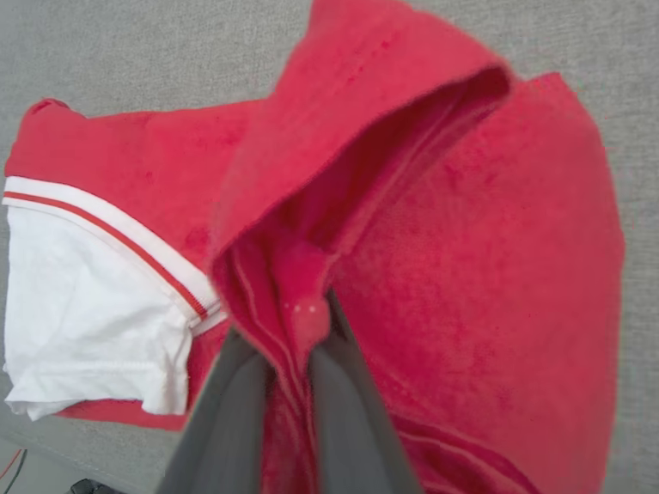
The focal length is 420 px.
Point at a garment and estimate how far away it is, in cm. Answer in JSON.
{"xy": [467, 207], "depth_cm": 14.0}
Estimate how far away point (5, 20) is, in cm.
37.3
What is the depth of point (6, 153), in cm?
31.1
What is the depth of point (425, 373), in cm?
13.5
